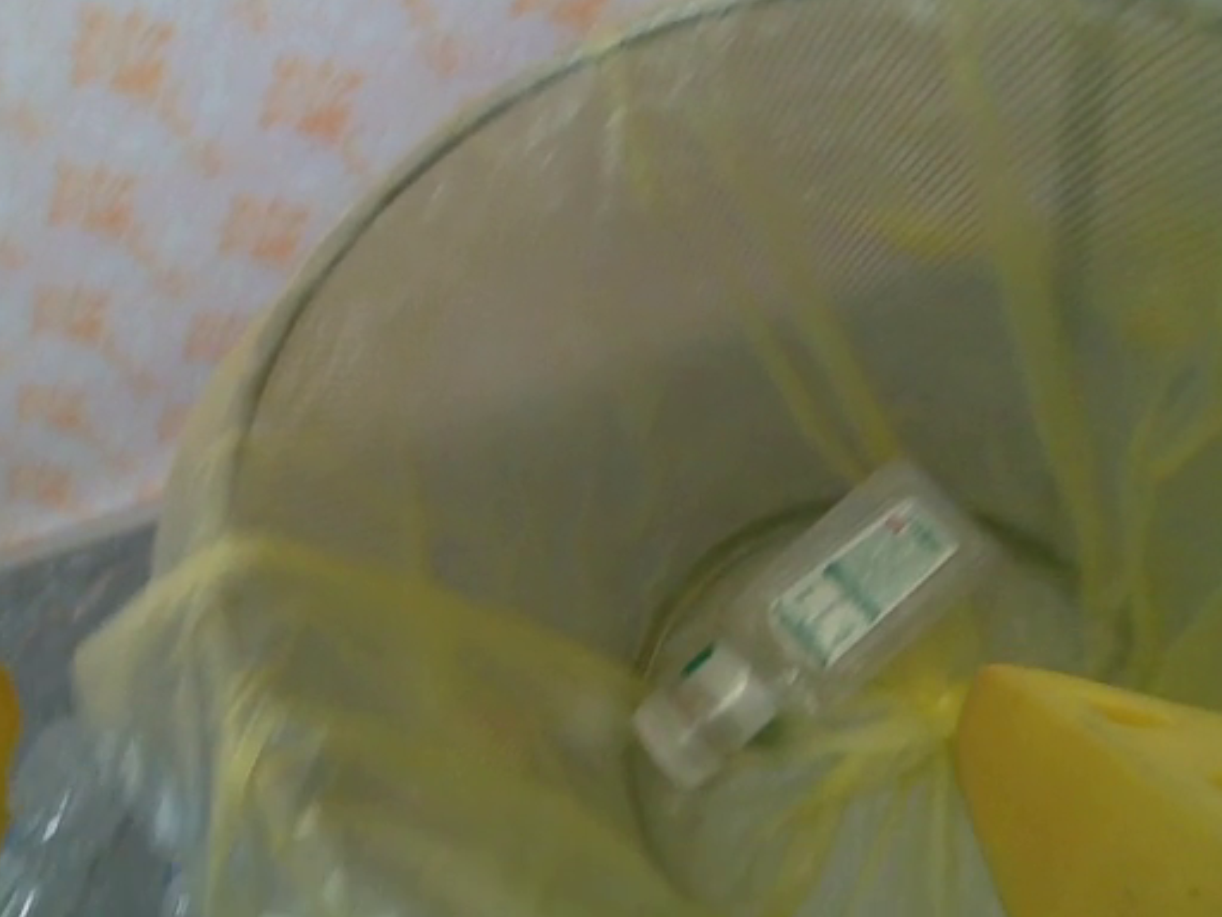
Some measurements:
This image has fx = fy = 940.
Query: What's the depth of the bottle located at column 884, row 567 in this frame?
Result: 0.366 m.
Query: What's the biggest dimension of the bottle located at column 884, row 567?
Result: 0.161 m.
